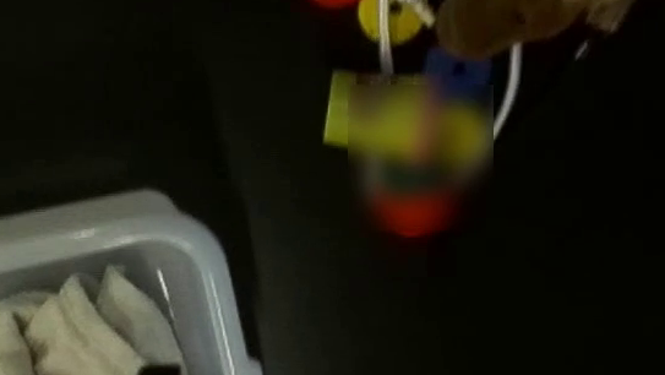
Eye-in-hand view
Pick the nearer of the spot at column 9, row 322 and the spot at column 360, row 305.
the spot at column 9, row 322

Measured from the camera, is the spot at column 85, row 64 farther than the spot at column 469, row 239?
no

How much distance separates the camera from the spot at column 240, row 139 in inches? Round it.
~20 in

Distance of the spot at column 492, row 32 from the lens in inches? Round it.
~19 in

